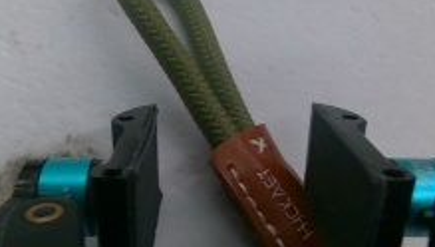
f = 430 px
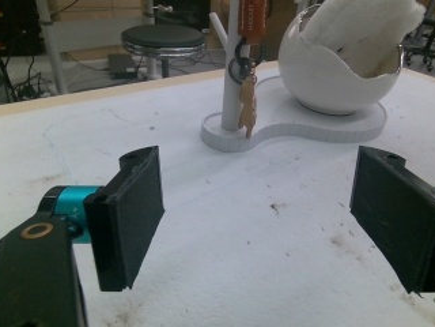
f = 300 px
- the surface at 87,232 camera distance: 80 mm
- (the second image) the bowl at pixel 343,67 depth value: 277 mm
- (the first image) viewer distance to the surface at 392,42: 142 mm
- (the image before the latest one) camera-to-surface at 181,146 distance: 116 mm
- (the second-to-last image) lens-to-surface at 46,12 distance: 126 mm
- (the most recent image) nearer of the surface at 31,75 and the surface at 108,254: the surface at 108,254
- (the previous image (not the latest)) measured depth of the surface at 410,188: 71 mm
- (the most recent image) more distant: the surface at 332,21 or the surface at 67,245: the surface at 332,21
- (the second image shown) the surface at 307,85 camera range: 311 mm
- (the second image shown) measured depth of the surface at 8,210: 208 mm
